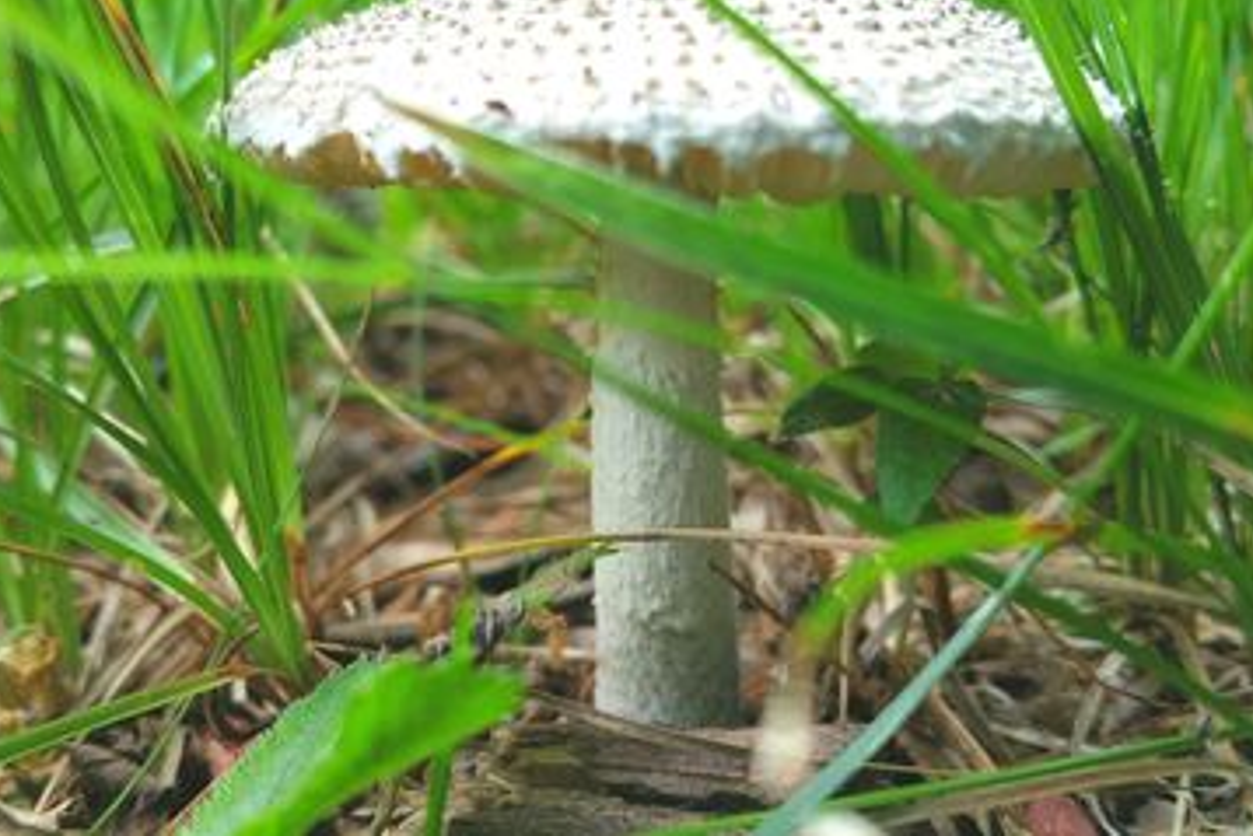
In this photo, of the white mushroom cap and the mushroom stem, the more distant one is the mushroom stem.
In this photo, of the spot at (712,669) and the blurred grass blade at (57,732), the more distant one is the spot at (712,669).
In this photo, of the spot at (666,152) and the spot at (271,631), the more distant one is the spot at (271,631).
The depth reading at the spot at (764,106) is 24.8 centimeters.
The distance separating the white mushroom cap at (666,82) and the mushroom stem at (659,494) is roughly 7.6 centimeters.
